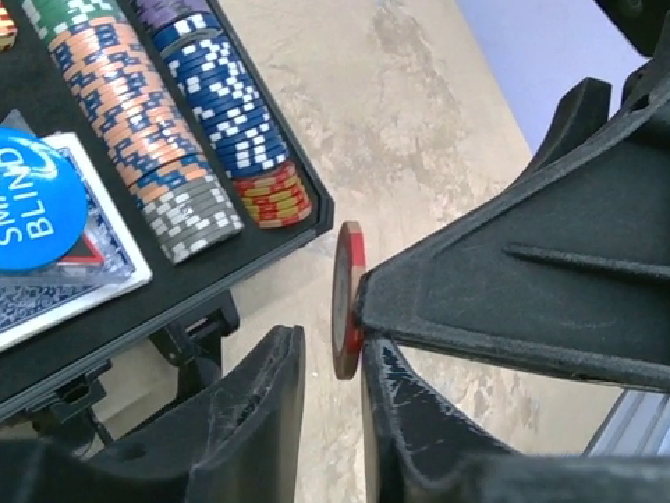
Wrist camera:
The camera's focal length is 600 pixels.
Between the spot at pixel (x=339, y=186) and the spot at pixel (x=509, y=20), the one lying at greater depth is the spot at pixel (x=509, y=20).
Relative to the camera, the spot at pixel (x=53, y=220) sits at a depth of 8 in.
Out of the spot at pixel (x=500, y=21) and the spot at pixel (x=328, y=459), the one further from the camera is the spot at pixel (x=500, y=21).
From the spot at pixel (x=53, y=220) to the spot at pixel (x=339, y=186) it is 9 in.
The depth of the spot at pixel (x=28, y=289) is 8 in.
The spot at pixel (x=4, y=400) is at a depth of 8 in.
